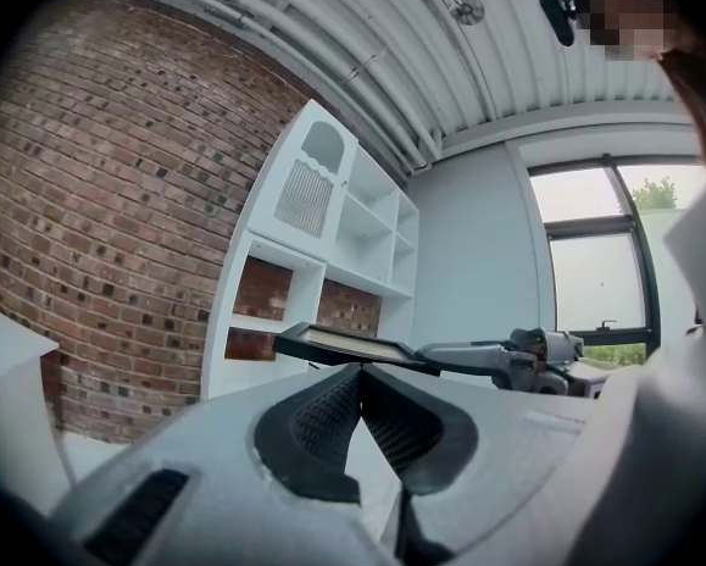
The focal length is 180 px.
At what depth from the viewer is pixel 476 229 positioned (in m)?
1.197

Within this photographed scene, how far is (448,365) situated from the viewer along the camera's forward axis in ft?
0.489

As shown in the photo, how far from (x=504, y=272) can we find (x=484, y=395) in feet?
4.420

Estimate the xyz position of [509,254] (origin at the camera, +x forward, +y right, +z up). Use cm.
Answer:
(101.2, 106.3, 18.8)

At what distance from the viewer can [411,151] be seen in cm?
133.1

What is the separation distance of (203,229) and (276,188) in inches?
15.04

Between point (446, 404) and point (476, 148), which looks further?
point (476, 148)

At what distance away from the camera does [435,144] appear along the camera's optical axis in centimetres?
135.0

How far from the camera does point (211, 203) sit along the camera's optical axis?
0.620 metres

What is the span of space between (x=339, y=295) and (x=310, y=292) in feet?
1.493

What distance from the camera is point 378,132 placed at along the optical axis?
123.7 cm

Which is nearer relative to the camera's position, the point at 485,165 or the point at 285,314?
the point at 285,314

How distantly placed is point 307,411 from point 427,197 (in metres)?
1.879

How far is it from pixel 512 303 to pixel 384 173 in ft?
3.727

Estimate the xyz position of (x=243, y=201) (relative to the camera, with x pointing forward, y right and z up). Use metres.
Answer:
(0.718, -0.495, 0.359)

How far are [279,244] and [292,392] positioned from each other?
0.532 m

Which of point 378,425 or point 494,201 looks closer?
point 378,425

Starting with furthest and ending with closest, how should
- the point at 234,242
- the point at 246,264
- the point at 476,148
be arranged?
the point at 476,148, the point at 246,264, the point at 234,242

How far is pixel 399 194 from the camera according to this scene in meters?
1.089

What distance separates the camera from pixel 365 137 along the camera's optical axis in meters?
1.327

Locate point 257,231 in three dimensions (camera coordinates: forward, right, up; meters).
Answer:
(0.477, -0.269, 0.144)

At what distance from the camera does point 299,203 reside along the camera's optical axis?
578 millimetres

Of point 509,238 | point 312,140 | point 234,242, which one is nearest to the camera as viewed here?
point 234,242
